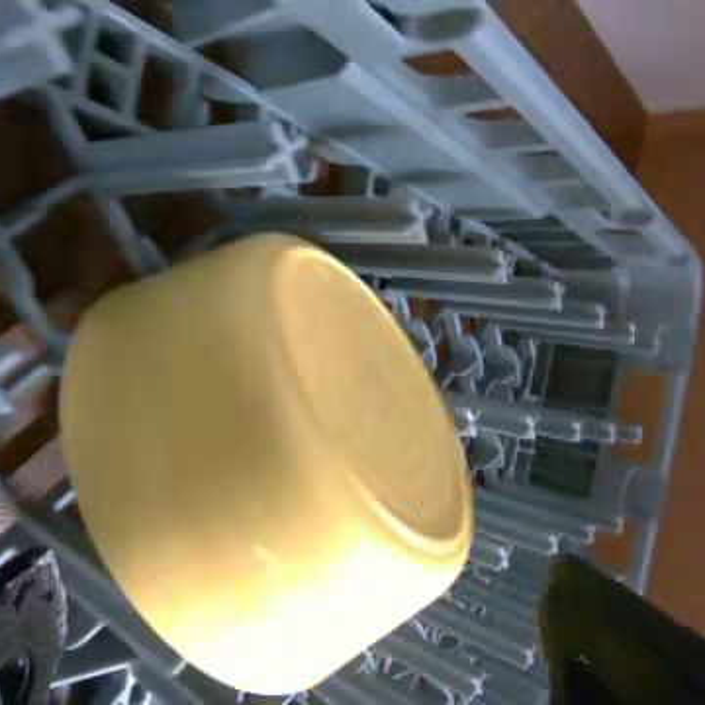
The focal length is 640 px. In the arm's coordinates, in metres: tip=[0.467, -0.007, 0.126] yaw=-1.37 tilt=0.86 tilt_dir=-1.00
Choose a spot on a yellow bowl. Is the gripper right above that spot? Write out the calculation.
Yellow bowl: at (269, 461)
Where the gripper would land: (112, 497)
Offset right in the picture ≈ 0.021 m
Offset up in the picture ≈ 0.009 m
Picture right, in the arm's axes = (cos(yaw), sin(yaw)) = (cos(-1.37), sin(-1.37)) = (0.199, -0.980)
Picture up, in the arm's axes = (-sin(yaw), cos(yaw)) = (0.980, 0.199)
Move = offset right * picture right + offset up * picture up = 0.021 * (0.199, -0.980) + 0.009 * (0.980, 0.199) = (0.013, -0.019) m
Target = tip + move = (0.467, -0.007) + (0.013, -0.019) = (0.480, -0.026) m
Length of the move = sqrt(0.013^2 + (-0.019)^2) = 0.023 m
Lined up (within 0.02 m)? 0.023 >= 0.02, so no
